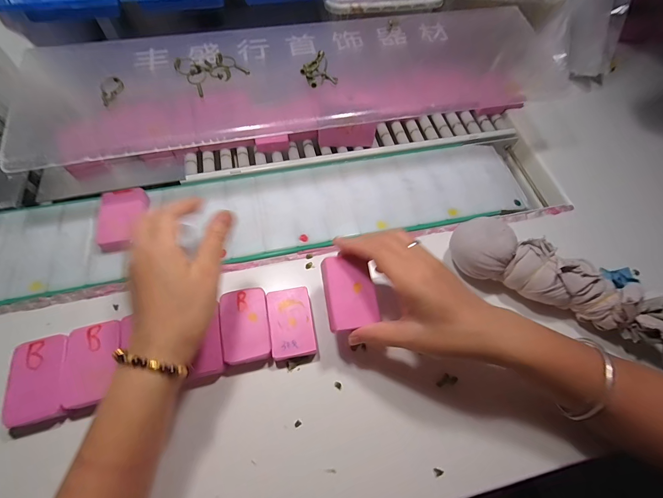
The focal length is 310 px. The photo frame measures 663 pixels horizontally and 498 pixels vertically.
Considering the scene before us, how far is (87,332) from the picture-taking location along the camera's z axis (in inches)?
11.62

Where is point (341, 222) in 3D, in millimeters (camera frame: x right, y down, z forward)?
(12, -32, 377)

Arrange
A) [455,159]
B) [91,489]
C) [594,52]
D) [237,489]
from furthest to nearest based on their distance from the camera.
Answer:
[594,52], [455,159], [237,489], [91,489]

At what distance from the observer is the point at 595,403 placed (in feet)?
0.77

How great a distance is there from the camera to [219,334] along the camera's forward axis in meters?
0.30

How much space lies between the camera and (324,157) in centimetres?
43.7

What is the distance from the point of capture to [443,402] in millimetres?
302

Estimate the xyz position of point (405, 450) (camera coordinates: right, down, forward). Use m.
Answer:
(0.067, 0.183, 0.280)

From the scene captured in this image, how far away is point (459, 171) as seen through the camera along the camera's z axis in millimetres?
422

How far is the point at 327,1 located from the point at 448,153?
253mm

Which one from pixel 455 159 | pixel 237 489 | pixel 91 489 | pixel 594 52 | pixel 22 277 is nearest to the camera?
pixel 91 489

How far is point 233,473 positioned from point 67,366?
0.18m

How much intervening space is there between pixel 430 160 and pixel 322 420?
13.73 inches

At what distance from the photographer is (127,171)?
0.41 metres

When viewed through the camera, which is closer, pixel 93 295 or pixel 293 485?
pixel 293 485

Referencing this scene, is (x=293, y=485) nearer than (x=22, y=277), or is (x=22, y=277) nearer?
(x=293, y=485)

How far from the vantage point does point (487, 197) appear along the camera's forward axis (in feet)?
1.33

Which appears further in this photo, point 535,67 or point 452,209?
point 535,67

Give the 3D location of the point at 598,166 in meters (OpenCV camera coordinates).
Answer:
(0.483, -0.150, 0.556)

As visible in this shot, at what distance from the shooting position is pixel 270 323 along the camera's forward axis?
309 millimetres

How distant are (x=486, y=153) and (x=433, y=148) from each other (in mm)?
77

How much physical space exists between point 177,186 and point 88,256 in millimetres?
126

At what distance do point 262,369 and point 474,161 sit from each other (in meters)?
0.38
